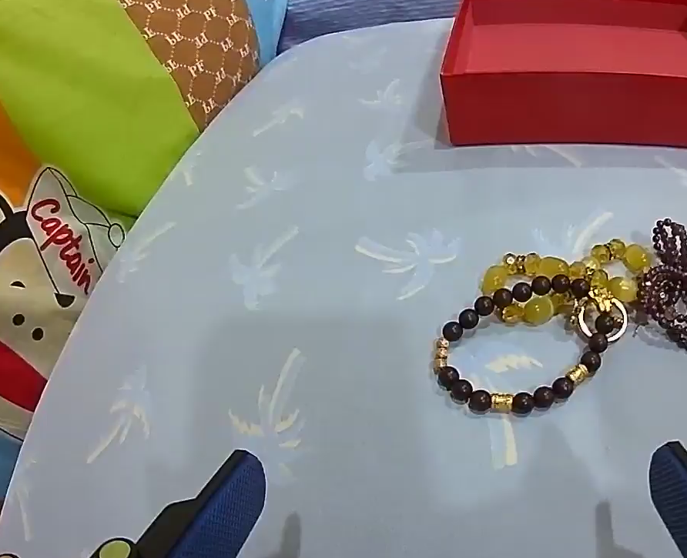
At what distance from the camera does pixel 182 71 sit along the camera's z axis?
38.4cm

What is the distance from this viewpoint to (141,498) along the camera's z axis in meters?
0.18

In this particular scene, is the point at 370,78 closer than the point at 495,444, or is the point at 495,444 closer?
the point at 495,444

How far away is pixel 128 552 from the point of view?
71mm

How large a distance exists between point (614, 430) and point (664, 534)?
0.04m

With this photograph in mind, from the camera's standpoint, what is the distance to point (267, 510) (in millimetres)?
161

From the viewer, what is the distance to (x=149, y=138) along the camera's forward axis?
1.187 feet

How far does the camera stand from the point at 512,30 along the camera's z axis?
1.277 ft

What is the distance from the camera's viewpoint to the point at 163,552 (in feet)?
0.24

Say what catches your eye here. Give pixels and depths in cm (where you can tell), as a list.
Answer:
- red box [621, 107]: 21.9 cm
- dark bead bracelet [519, 349]

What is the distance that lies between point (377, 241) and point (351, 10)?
0.42m

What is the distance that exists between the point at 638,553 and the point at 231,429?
0.532ft

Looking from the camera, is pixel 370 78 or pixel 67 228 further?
pixel 370 78

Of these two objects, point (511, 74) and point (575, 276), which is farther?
point (511, 74)

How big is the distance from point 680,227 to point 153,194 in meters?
0.37

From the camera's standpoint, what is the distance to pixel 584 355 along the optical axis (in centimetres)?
15.8

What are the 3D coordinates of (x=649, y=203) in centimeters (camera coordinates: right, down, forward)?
(15.3, -4.2, 20.3)

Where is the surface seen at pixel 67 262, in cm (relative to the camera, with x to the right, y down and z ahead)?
(-22.0, -1.6, 32.8)
